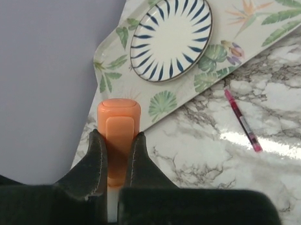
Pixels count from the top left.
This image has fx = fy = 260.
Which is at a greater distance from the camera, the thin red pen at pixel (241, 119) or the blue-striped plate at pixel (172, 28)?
The blue-striped plate is farther.
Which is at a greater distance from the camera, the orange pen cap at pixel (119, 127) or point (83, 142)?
Point (83, 142) is farther.
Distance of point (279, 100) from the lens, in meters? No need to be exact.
Around 0.39 m.
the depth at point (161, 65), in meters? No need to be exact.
Roughly 0.53 m.
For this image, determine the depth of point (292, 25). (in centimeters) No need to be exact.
Depth: 40 cm.
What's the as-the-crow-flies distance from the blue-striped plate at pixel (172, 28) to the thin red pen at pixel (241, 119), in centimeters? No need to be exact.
Around 25 cm.
